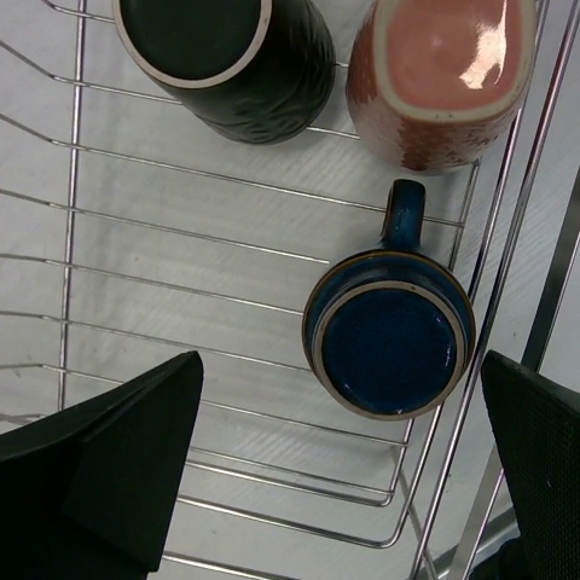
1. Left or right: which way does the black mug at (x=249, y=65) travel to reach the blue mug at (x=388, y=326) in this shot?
right
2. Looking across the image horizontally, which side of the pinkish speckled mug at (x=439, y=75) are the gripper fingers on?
left
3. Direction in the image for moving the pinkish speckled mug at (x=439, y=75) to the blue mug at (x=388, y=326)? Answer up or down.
down
